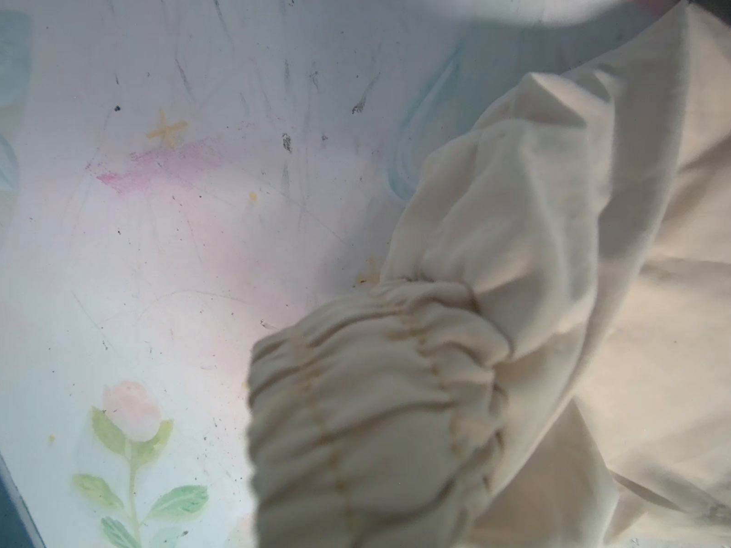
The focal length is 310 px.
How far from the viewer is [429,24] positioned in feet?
0.53

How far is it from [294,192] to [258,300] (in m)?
0.07

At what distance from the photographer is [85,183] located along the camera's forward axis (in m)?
0.18

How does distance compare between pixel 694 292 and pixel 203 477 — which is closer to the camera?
pixel 694 292

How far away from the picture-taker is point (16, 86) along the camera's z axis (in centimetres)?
17.0

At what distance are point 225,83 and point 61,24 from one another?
0.08 m

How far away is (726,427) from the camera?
0.588 ft

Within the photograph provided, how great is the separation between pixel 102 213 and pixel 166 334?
76 millimetres

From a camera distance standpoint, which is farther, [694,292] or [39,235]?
[39,235]

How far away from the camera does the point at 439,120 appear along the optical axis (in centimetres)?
17.0

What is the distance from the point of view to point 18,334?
0.660 feet

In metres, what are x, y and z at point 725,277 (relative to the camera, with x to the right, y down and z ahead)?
(0.190, 0.002, 0.161)

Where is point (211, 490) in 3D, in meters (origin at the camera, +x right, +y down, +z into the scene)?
(-0.118, 0.155, 0.226)

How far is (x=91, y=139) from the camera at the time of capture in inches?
6.89

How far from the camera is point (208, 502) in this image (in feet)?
0.75

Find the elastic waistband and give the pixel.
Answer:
[380, 417]

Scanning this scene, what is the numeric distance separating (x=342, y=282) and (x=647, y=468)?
23.3 centimetres

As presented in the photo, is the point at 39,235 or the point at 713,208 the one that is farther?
the point at 39,235
